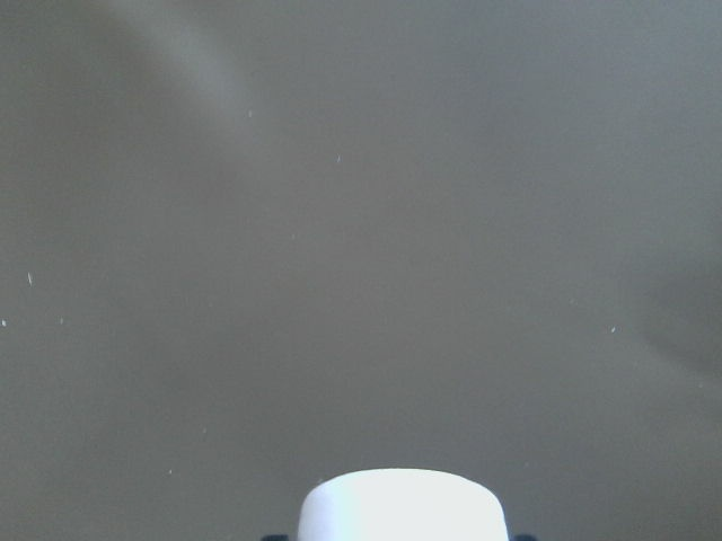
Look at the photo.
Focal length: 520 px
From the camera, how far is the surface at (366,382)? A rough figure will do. About 36 centimetres.
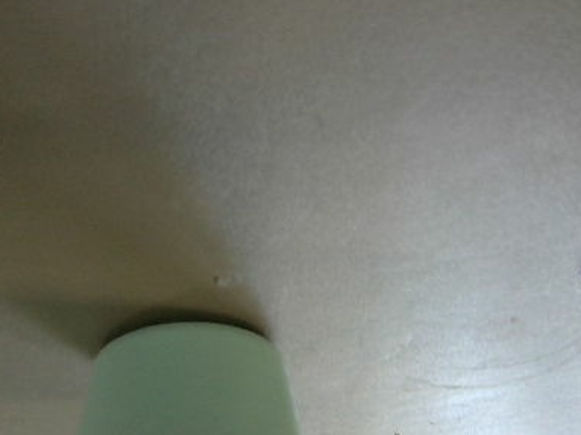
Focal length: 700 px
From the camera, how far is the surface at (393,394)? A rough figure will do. About 25 centimetres.
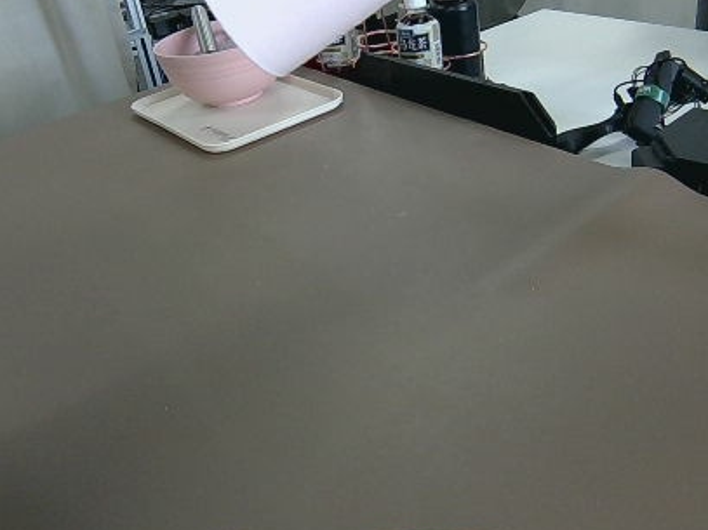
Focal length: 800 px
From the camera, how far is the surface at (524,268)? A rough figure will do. About 68 centimetres.
